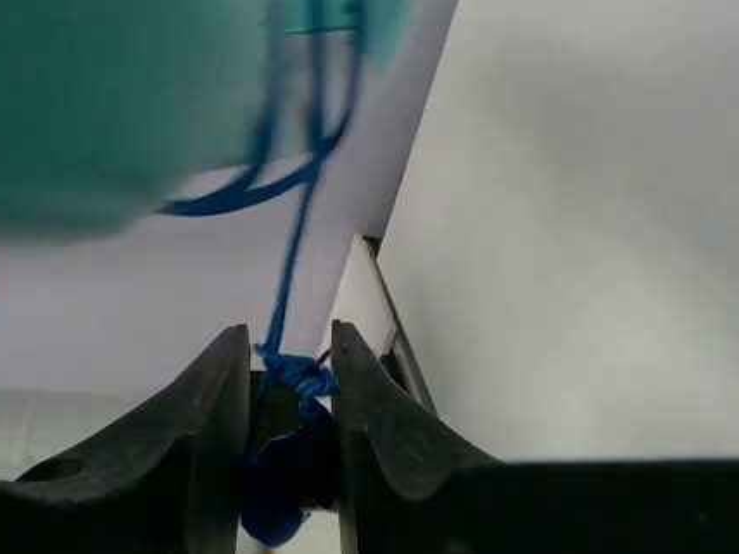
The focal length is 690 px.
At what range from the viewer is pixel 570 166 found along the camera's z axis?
12.93 inches

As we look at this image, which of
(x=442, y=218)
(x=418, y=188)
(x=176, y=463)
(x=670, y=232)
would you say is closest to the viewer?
(x=176, y=463)

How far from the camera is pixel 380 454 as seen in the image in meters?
0.079

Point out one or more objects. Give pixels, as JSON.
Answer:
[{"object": "cord", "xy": [299, 230]}, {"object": "blurred earcup", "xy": [19, 6]}]

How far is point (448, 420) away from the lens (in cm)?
42.2

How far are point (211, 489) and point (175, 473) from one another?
0.053 ft

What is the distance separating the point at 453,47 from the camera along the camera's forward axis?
512 millimetres

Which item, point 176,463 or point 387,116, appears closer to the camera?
point 176,463

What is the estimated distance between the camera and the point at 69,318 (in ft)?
2.378

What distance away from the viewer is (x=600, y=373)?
284 millimetres

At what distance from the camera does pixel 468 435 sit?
0.390m

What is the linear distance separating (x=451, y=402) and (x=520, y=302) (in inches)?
3.63

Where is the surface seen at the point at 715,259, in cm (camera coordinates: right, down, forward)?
(11.4, -0.6, 23.4)

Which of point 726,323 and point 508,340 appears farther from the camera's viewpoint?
point 508,340

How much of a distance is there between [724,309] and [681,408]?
0.037m

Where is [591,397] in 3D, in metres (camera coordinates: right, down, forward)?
(0.090, 0.049, 0.288)

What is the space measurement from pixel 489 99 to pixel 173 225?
1.245ft

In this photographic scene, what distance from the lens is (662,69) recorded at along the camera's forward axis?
27.4cm
